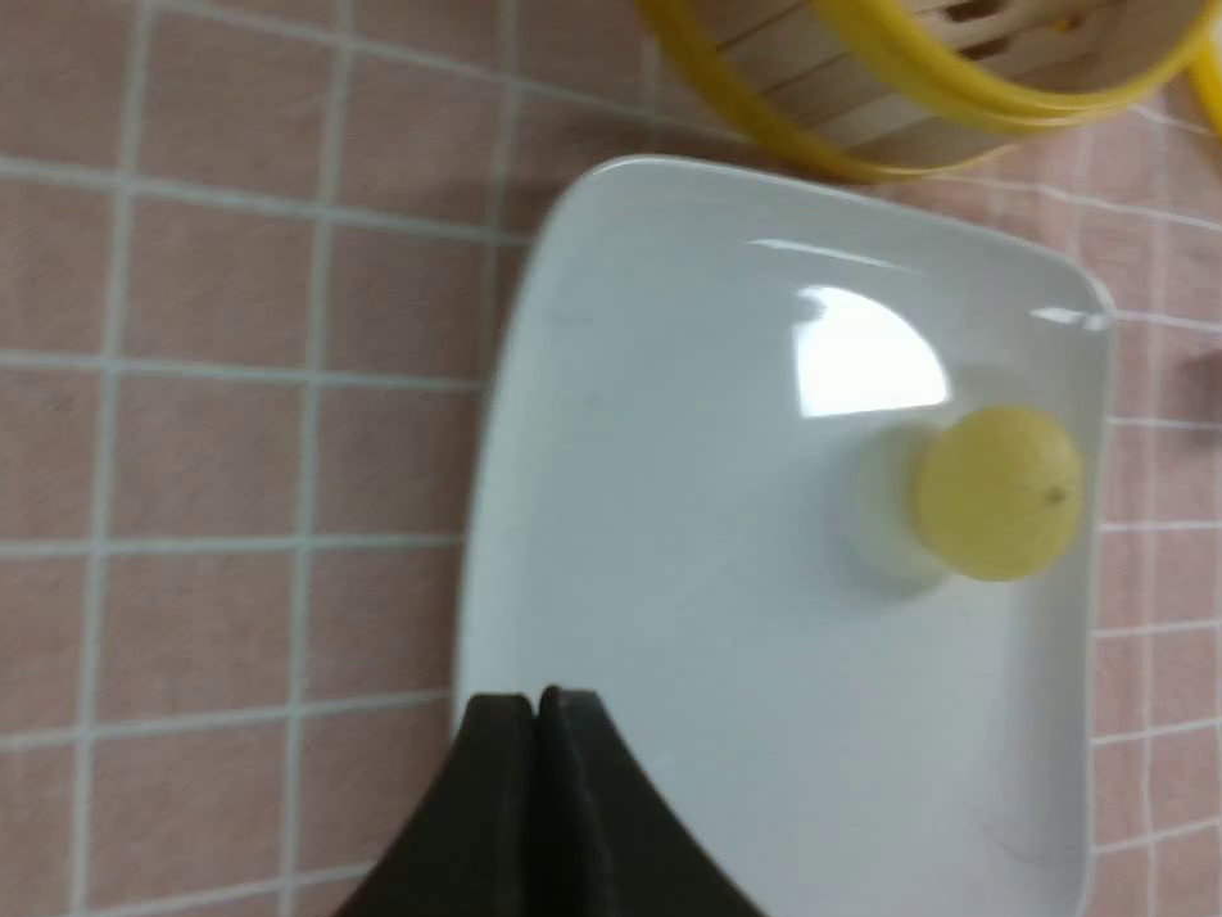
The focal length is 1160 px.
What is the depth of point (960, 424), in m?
0.360
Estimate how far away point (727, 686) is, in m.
0.331
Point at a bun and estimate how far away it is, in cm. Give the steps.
Location: (995, 491)
Edge pixels: (983, 579), (1008, 406)
Size in pixels = √((1008 − 983)² + (579 − 406)²) = 175 px
Actual size ≈ 5.3 cm
Distance = focal length × actual size ÷ size in pixels = 1160 × 5.3 ÷ 175 = 35.1 cm
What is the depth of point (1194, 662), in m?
0.456
